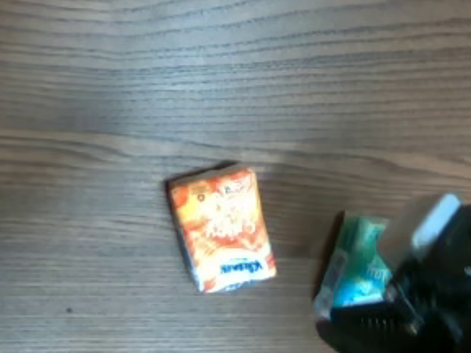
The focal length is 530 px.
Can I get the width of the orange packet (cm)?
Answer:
5.1 centimeters.
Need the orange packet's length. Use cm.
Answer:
7.7 centimeters.
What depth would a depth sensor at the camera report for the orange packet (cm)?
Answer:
32.5 centimeters.
